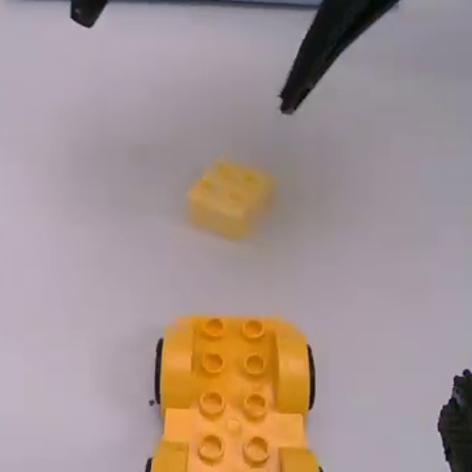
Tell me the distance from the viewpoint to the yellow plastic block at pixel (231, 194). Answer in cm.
26.2 centimetres

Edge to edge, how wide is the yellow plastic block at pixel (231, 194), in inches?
1.5 inches

